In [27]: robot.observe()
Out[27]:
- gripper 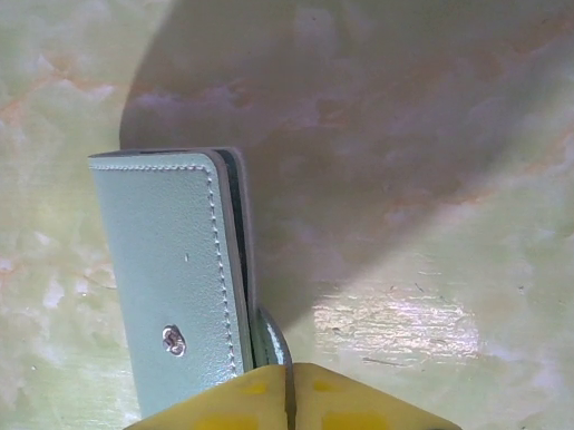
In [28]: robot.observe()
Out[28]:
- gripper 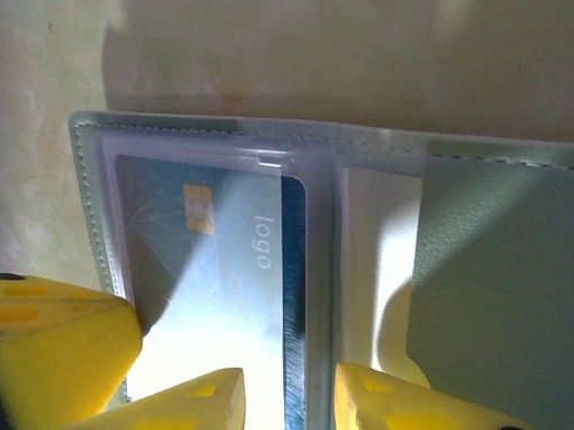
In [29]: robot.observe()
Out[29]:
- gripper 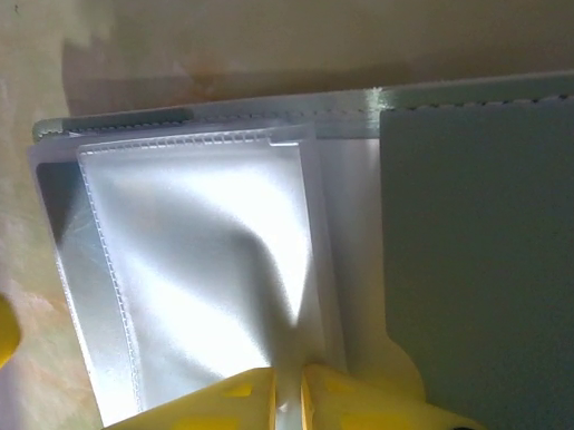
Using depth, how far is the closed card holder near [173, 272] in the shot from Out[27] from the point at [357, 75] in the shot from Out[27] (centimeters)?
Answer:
8.2
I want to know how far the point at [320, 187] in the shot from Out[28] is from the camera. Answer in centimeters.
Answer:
8.4
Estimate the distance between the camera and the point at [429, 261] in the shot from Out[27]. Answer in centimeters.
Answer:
14.8
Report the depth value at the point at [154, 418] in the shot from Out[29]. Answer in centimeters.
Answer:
6.8
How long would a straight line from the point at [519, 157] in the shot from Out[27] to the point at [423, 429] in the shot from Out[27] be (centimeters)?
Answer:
10.2
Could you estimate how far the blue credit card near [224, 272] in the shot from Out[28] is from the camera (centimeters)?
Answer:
9.7
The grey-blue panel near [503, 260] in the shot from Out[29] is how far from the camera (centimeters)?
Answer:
6.2
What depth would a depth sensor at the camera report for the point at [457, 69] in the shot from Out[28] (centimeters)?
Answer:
7.3
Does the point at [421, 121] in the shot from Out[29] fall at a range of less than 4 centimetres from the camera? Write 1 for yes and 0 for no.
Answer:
0
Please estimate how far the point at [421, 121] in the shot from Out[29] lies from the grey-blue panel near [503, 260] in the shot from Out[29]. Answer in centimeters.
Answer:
2.3
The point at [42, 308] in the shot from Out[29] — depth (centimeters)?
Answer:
17.2
